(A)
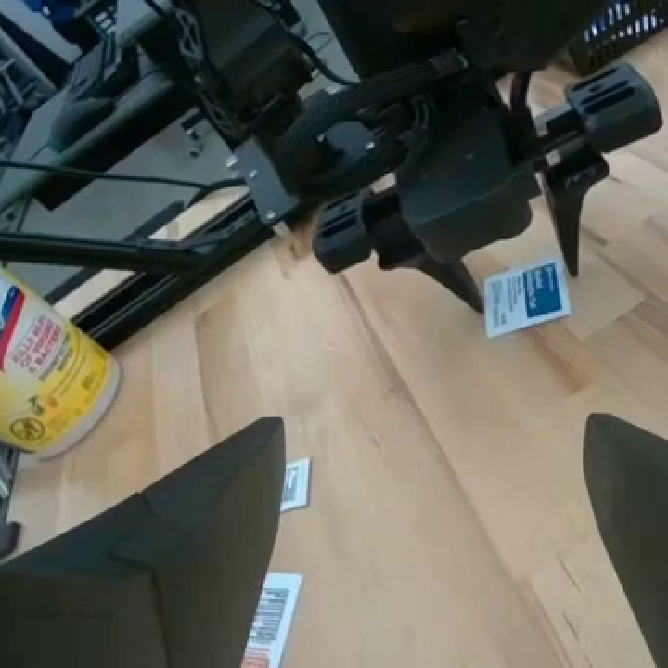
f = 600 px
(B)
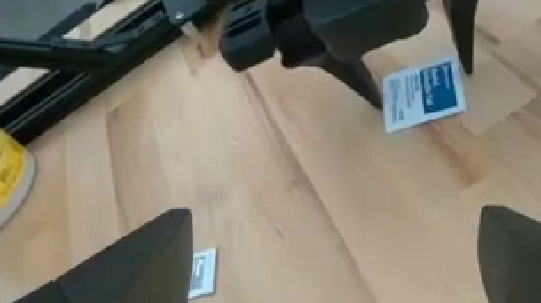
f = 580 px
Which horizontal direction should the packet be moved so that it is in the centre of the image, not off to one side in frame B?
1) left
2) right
1
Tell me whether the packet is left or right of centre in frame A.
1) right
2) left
1
